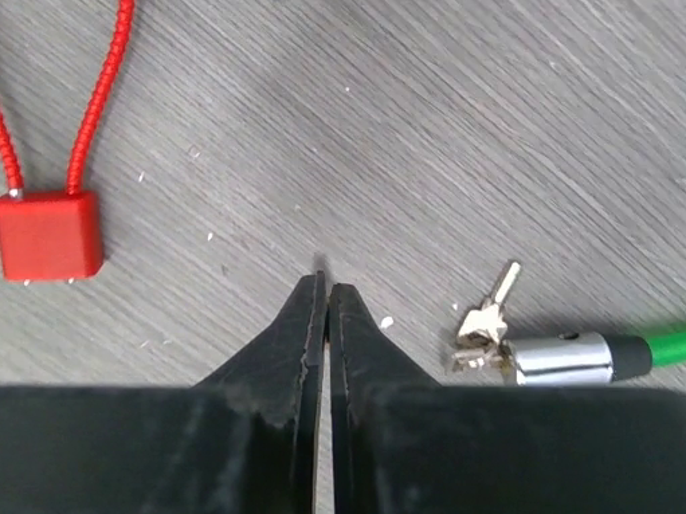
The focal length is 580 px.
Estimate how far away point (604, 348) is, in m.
0.231
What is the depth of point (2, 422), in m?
0.033
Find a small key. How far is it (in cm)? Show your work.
Pixel: (483, 326)
Endpoints: (473, 348), (512, 262)
Size in the image = sqrt((512 - 473)^2 + (348 - 262)^2) = 94 px
Real size ≈ 4.0 cm
Distance = focal length * real size / size in the image = 580 * 4.0 / 94 = 24.7 cm
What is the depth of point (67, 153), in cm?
22.0
